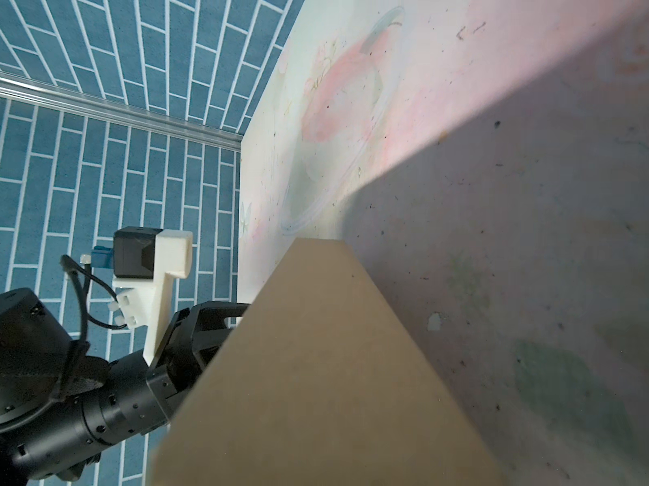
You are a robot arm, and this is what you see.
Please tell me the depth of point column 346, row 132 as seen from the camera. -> That's 27.2 cm.
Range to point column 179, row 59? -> About 52.9 cm from the camera.
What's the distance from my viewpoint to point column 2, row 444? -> 17.3 cm, roughly.
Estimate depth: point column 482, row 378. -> It's about 13.8 cm away.
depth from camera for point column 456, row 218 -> It's 15.9 cm away.
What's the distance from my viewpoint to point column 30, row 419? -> Maybe 17.1 cm.
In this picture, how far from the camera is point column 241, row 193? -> Close to 68.7 cm.
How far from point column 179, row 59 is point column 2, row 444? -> It comes to 57.6 cm.
